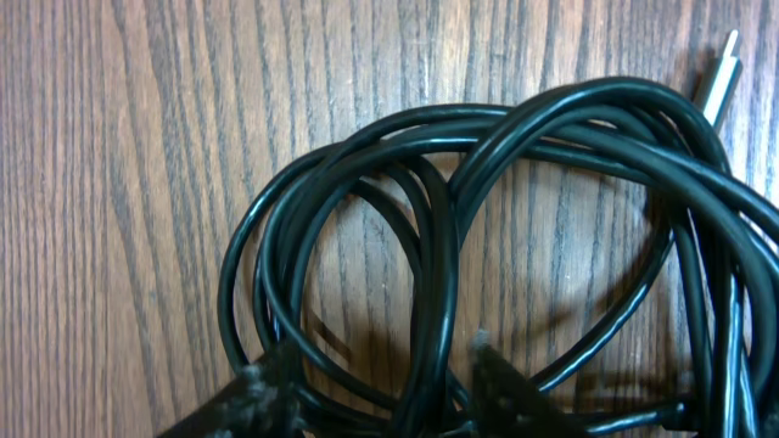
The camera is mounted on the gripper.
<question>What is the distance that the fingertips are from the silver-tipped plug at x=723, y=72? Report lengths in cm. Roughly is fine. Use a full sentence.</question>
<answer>The silver-tipped plug at x=723, y=72 lies roughly 11 centimeters from the fingertips.</answer>
